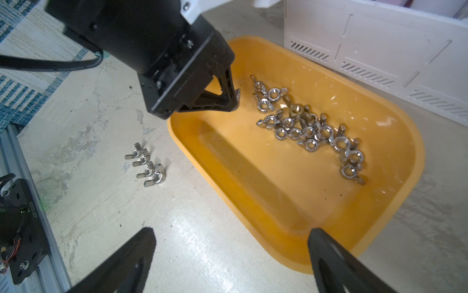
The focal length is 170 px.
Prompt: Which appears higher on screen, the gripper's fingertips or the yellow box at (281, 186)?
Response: the yellow box at (281, 186)

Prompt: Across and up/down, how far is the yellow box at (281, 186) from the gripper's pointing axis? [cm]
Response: right by 6.5, down by 5.4

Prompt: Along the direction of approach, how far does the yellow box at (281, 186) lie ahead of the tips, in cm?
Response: 10.8

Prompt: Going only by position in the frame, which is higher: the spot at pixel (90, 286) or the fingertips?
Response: the fingertips

